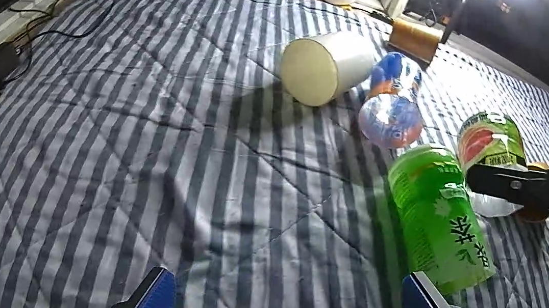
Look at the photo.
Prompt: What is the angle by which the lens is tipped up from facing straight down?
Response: approx. 43°

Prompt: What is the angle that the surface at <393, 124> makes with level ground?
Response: approx. 86°

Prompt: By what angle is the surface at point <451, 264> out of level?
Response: approx. 54°

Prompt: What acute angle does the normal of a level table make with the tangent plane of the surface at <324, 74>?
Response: approx. 1°

